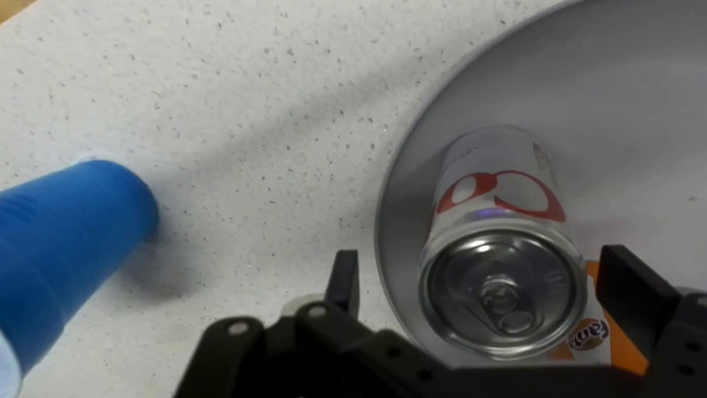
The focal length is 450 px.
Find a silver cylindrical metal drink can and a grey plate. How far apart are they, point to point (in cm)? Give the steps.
Silver cylindrical metal drink can: at (503, 265), depth: about 14.2 cm
Grey plate: at (638, 80), depth: about 20.5 cm
Difference across the image: about 11.0 cm
Depth difference = 20.5 - 14.2 = 6.3 cm
Distance = sqrt(difference across the image^2 + depth difference^2) = sqrt(11.0^2 + 6.3^2) = 12.7 cm
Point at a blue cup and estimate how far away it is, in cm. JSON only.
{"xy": [77, 214], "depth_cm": 22.8}
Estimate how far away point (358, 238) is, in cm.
27.3
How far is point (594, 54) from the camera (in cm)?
20.1
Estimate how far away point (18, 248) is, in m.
0.193
